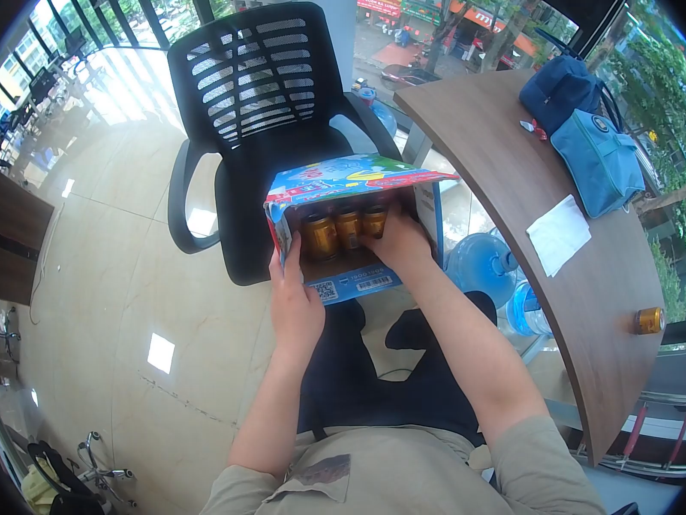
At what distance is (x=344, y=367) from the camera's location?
0.499 m

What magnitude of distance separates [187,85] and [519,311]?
1.455m

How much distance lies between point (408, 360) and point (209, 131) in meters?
1.084

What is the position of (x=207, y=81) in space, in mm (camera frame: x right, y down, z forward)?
(-356, -461, 506)

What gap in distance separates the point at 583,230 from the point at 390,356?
83.1 cm

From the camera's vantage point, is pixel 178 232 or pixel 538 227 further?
pixel 178 232

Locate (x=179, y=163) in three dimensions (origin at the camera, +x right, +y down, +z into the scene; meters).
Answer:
(-0.447, -0.258, 0.588)

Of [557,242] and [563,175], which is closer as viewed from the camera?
[557,242]

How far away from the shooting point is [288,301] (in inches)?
14.18

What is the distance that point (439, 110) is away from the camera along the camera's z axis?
1.383 feet

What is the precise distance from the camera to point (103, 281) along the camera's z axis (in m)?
1.059

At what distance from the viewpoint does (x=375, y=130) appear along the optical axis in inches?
23.46

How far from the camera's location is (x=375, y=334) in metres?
0.997

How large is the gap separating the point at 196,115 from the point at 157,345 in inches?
41.33

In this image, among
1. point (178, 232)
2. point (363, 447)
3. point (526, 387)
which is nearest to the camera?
point (526, 387)

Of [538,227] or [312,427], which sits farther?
[312,427]

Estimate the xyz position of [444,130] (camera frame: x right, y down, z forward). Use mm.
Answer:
(180, -227, 407)

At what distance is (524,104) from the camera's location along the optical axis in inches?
17.02

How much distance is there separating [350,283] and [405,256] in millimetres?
105

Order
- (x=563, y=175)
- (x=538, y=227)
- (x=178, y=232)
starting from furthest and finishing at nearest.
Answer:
(x=178, y=232) > (x=563, y=175) > (x=538, y=227)

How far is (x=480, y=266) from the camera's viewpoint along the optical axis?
2.512 feet

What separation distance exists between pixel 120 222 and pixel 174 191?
104.5 cm

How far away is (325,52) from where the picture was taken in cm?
52.9
